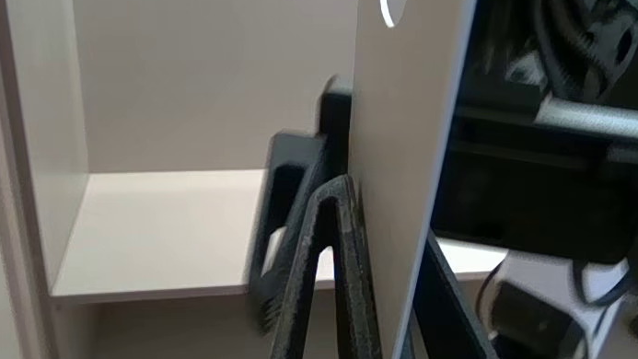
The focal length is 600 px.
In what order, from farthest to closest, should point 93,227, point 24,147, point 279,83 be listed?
point 279,83
point 93,227
point 24,147

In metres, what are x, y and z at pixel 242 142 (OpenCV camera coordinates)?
(-0.172, -0.082, 1.358)

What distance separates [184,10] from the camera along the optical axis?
1.22 metres

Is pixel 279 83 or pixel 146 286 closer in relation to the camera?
pixel 146 286

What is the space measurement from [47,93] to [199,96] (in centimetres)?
41.9

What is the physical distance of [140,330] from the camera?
4.286 ft

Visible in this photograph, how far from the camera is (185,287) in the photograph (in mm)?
942

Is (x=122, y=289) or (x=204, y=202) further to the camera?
(x=204, y=202)

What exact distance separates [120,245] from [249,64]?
1.602ft

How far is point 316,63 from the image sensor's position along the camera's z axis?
1327 millimetres

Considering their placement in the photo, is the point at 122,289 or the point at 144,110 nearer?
the point at 122,289

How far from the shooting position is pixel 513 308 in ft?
1.57

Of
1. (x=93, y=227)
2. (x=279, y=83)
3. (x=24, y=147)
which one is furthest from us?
(x=279, y=83)

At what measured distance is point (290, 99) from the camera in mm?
1345

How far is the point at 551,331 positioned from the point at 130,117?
1.02 metres

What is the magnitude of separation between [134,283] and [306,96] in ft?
1.99

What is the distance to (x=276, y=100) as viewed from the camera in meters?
1.34

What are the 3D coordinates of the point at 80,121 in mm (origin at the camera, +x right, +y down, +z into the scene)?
(-474, -113, 1189)

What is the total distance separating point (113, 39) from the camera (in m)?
1.21

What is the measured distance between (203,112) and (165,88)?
3.70 inches

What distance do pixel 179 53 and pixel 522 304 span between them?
96.2cm

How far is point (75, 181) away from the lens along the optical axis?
1.10m

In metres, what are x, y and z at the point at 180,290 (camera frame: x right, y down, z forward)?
(-0.220, 0.177, 0.940)
